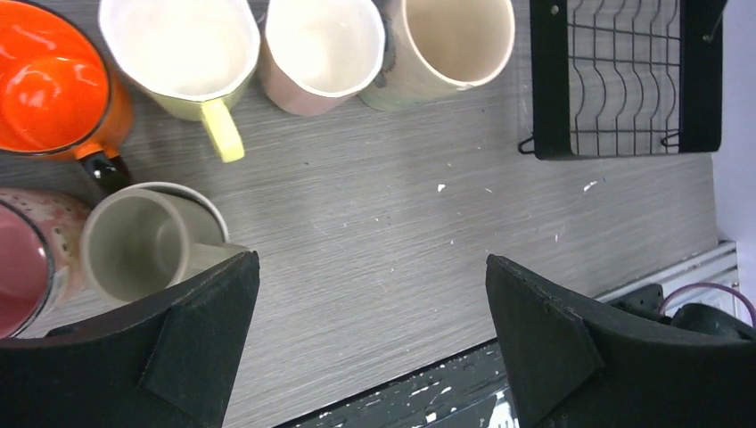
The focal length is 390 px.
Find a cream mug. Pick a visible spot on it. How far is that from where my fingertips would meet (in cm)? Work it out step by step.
Where the fingertips would meet: pixel (371, 262), depth ≈ 14.9 cm
Cream mug: pixel (449, 36), depth ≈ 32.9 cm
Ahead = object depth − fingertip depth = 32.9 − 14.9 = 18.0 cm
Right of the fingertips ≈ 6.4 cm
Down from the fingertips ≈ -17.3 cm
Total distance = √(ahead² + right² + down²) = √(18.0² + 6.4² + (-17.3)²) = 25.8 cm
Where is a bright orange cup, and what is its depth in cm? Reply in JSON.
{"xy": [67, 113], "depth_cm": 28.7}
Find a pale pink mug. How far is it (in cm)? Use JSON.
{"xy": [43, 216], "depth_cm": 21.0}
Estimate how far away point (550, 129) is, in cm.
41.4
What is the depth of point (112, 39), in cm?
20.8
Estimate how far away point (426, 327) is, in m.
0.42
